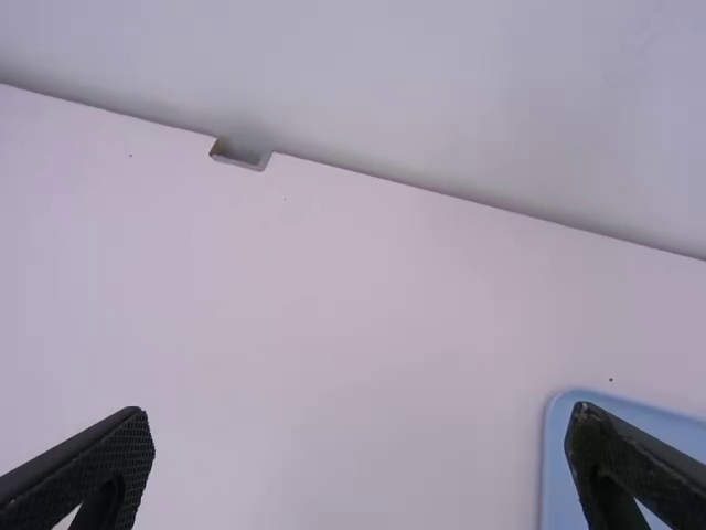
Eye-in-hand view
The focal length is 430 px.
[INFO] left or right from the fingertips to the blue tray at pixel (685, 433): right
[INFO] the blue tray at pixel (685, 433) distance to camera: 37 cm
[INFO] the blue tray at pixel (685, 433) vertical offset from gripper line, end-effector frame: down: 22 cm
